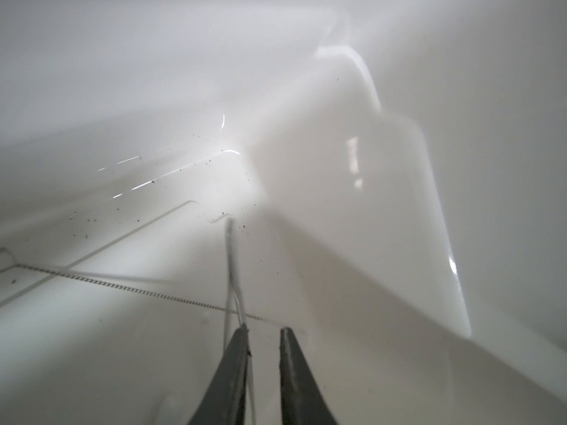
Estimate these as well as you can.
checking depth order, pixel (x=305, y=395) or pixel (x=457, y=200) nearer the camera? pixel (x=305, y=395)
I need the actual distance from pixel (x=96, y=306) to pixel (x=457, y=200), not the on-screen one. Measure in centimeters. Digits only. 18.1
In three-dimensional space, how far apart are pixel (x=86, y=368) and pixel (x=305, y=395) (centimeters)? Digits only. 11.3
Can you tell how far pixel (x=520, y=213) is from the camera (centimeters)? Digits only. 10.8
